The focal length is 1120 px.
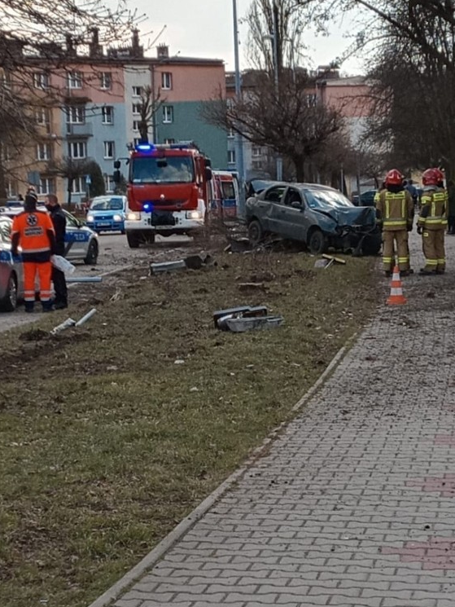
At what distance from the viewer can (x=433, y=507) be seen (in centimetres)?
653

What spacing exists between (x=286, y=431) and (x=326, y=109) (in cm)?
3597

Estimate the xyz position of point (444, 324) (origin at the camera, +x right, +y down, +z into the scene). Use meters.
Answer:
(2.90, 0.28, 14.98)

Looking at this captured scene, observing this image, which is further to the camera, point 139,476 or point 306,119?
point 306,119

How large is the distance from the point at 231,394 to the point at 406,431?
2047 mm

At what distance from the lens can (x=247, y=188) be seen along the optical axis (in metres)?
39.5

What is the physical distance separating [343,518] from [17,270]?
44.4ft

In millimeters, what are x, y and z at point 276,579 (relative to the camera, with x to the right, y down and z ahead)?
(235, 1331, 5365)

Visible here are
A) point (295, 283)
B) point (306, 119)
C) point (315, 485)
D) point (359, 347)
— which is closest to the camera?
point (315, 485)

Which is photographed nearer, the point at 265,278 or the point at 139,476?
the point at 139,476

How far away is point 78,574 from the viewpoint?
18.3 feet

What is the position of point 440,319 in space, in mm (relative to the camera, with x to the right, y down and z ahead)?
(2965, 226, 15528)

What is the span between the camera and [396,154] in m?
65.7

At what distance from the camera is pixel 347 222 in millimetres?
27149

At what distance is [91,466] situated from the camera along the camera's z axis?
7.62 m

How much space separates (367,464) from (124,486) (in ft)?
5.66

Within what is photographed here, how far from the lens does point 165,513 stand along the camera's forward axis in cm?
664

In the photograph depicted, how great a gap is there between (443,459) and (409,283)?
1312 centimetres

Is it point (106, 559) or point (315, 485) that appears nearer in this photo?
point (106, 559)

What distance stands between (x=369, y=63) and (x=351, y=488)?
63.5 feet

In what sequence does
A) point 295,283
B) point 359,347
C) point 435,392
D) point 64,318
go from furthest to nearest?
point 295,283, point 64,318, point 359,347, point 435,392

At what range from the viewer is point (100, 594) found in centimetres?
527

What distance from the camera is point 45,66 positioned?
8671 mm
